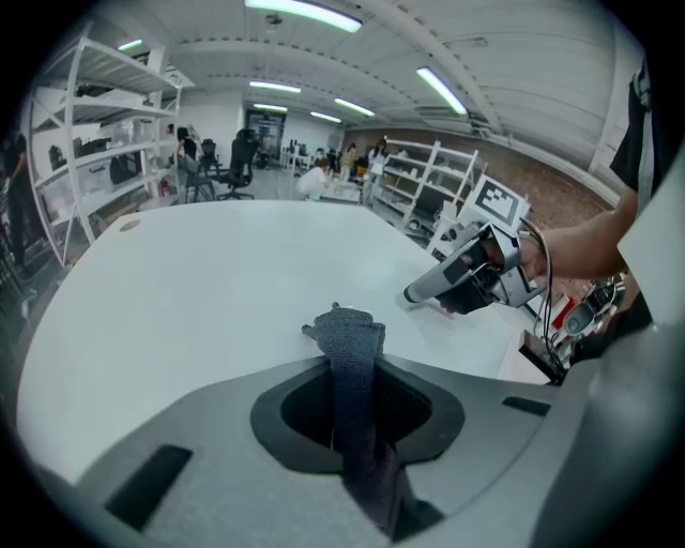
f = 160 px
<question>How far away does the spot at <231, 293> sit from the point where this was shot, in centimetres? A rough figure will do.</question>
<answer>18</answer>
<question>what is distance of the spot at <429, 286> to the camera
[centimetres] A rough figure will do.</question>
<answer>18</answer>
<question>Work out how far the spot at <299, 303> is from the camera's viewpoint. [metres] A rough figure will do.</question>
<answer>0.20</answer>
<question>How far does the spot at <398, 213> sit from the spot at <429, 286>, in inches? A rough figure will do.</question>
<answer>202</answer>
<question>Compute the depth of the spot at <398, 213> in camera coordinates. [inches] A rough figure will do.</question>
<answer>186</answer>
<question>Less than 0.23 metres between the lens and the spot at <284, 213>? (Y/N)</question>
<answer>N</answer>
